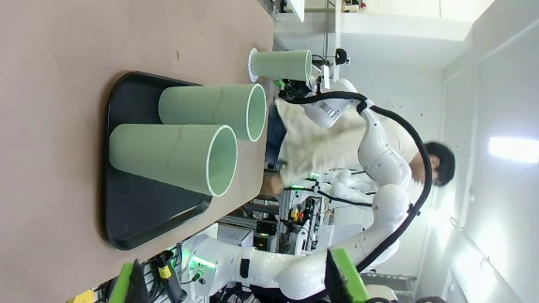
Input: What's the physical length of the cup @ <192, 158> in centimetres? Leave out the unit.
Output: 17.0
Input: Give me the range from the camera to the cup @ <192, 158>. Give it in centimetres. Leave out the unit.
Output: 37.3
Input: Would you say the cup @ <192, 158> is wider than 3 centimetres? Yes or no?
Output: Yes
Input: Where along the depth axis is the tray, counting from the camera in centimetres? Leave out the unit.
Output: 52.3
